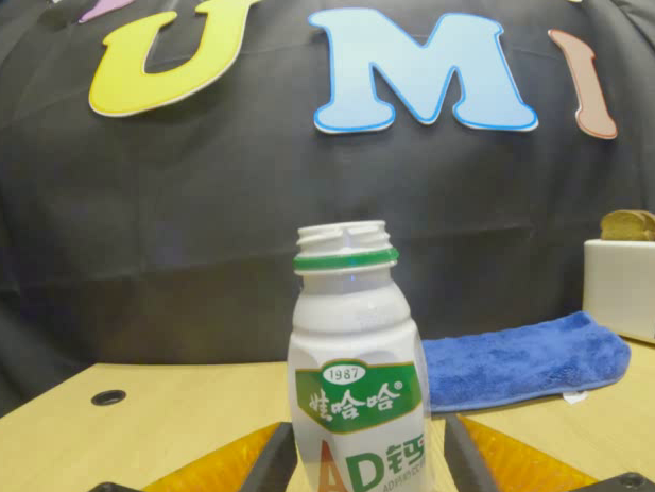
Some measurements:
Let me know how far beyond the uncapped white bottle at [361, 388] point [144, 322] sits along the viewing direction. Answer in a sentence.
The depth of point [144, 322] minus the depth of the uncapped white bottle at [361, 388] comes out to 380 mm.
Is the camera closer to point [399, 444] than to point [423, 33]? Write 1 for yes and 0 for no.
1
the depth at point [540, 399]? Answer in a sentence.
The estimated depth of point [540, 399] from the camera is 272 mm.
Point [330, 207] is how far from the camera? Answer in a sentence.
The photo places point [330, 207] at a depth of 462 mm.
